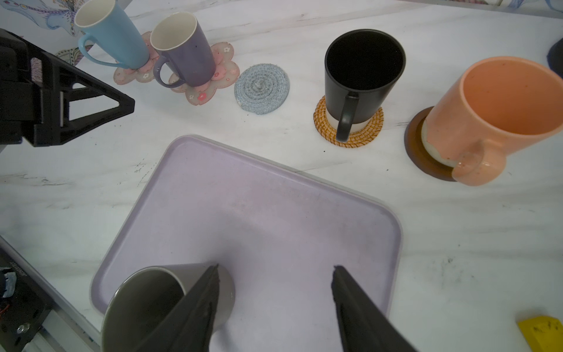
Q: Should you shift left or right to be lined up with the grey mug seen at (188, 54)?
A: left
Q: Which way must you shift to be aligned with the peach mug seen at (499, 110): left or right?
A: right
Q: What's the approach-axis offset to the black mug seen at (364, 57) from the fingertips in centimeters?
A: 23.9
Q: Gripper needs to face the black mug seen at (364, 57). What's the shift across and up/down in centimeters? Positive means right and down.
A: (11.9, -9.4)
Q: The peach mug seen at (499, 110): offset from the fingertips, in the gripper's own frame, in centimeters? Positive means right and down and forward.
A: (27.3, -3.9, 18.4)
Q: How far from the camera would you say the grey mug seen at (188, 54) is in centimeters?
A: 33.7
